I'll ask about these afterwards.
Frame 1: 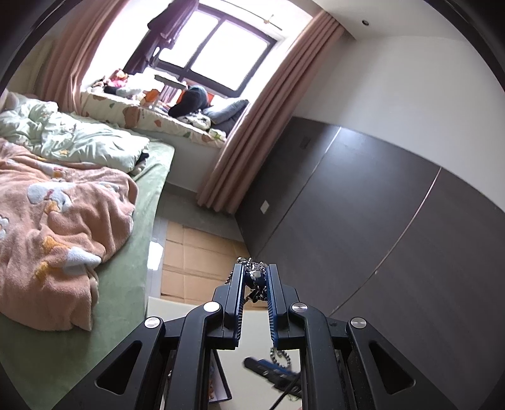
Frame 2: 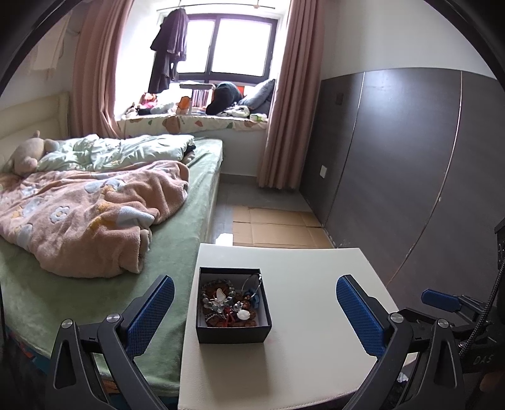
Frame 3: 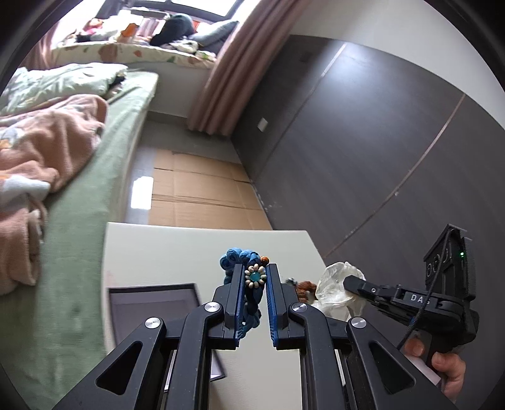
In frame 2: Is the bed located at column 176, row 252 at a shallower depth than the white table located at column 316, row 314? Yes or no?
no
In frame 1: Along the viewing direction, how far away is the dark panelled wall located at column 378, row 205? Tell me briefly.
About 776 millimeters from the camera.
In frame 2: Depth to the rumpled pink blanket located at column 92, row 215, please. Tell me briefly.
320 millimeters.
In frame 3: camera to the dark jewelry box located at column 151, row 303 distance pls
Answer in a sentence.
Its depth is about 182 millimeters.
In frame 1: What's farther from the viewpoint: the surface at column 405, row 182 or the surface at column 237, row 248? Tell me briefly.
The surface at column 237, row 248, I'd say.
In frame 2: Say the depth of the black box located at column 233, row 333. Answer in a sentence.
That's 236 millimeters.
